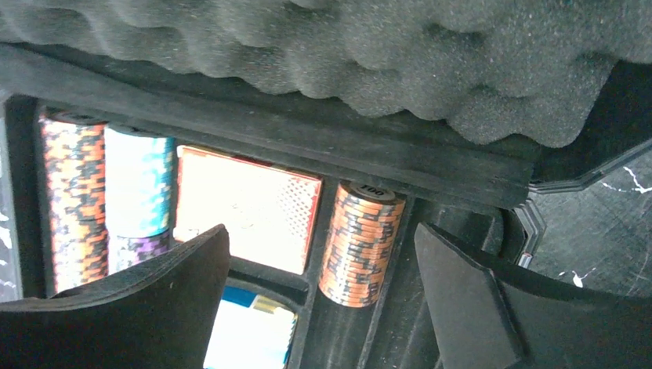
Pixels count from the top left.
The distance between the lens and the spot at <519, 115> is fourteen centimetres.
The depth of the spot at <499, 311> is eight centimetres.
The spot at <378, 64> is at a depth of thirteen centimetres.
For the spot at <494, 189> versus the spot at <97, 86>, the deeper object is the spot at <97, 86>.
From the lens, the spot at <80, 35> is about seventeen centimetres away.
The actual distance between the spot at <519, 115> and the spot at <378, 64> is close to six centimetres.
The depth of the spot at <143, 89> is seventeen centimetres.
